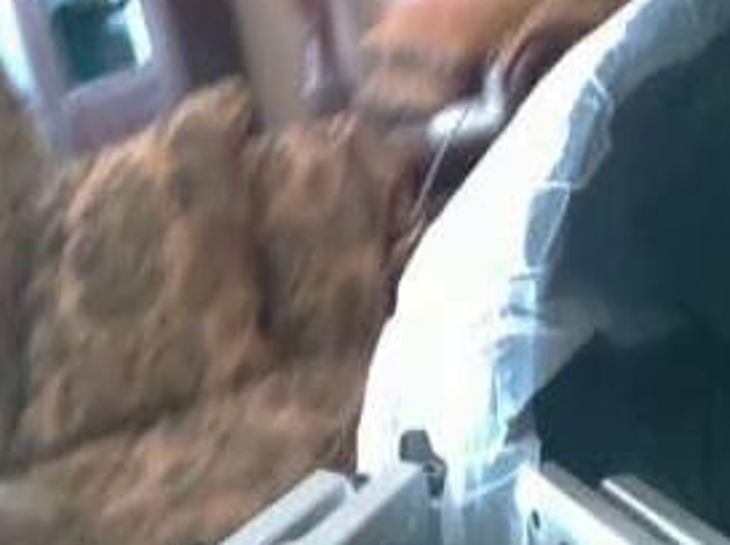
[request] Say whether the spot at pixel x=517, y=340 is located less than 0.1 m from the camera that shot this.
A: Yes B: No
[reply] B
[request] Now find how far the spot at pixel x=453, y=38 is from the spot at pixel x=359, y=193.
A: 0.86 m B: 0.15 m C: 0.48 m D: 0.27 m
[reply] A
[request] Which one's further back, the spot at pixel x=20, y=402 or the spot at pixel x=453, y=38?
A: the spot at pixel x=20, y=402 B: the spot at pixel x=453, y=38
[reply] B
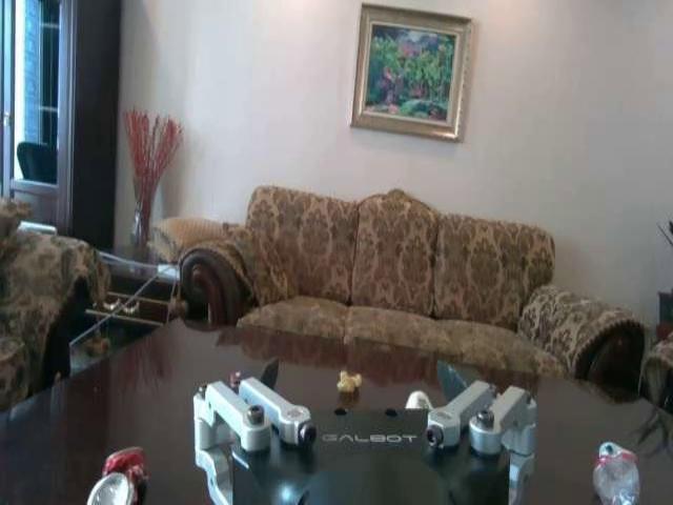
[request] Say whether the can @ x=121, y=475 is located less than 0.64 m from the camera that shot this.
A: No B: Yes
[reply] B
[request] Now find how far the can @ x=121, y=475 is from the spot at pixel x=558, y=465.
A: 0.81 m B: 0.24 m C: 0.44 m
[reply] A
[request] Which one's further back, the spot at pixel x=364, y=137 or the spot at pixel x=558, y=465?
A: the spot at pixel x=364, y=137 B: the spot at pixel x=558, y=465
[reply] A
